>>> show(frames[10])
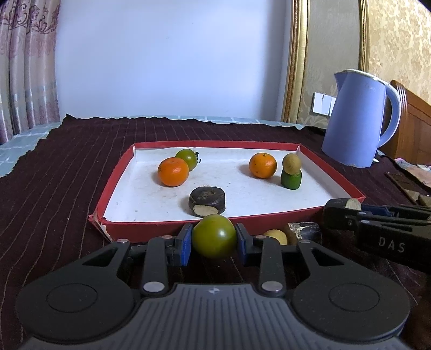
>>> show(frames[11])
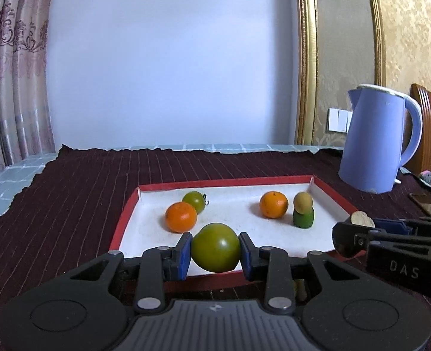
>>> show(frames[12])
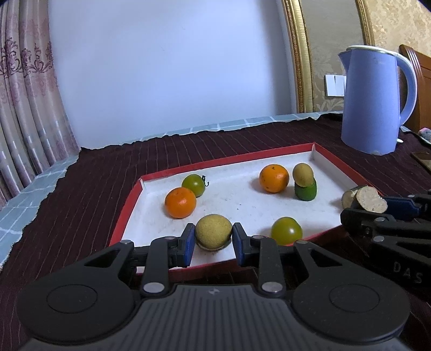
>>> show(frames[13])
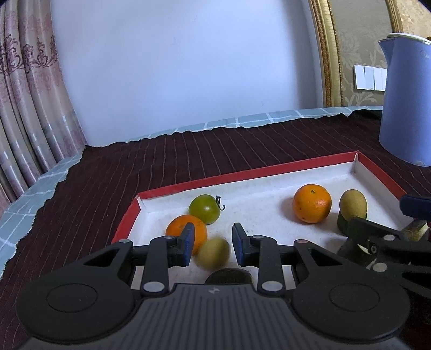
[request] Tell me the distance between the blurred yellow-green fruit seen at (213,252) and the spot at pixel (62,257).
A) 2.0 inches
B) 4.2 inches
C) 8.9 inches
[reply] C
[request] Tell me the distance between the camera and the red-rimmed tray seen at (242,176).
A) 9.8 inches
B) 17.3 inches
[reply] A
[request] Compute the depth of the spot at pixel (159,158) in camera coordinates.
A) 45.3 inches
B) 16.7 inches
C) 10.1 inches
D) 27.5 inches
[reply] B
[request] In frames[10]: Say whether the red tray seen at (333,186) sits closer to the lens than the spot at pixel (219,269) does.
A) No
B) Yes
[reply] A
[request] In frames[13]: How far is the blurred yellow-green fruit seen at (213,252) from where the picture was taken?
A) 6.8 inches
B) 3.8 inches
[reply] A
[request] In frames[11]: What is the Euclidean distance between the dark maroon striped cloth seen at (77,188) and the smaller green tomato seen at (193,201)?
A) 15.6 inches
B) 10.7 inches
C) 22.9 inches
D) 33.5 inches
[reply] B
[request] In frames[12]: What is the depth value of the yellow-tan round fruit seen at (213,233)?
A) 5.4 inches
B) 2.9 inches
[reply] A
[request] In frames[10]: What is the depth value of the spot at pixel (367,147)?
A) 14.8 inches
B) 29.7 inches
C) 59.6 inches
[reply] A
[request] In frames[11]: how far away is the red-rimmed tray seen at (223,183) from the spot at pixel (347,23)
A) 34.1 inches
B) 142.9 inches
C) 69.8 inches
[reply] A
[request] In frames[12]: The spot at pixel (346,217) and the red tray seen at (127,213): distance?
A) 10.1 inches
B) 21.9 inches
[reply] A
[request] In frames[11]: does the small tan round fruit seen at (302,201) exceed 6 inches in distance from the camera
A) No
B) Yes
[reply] B
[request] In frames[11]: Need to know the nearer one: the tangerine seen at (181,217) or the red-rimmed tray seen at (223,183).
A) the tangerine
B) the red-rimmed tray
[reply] A
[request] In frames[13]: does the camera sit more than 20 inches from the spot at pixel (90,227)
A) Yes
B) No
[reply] B
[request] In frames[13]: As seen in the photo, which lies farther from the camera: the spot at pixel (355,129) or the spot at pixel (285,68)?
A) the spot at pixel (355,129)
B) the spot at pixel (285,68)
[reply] B
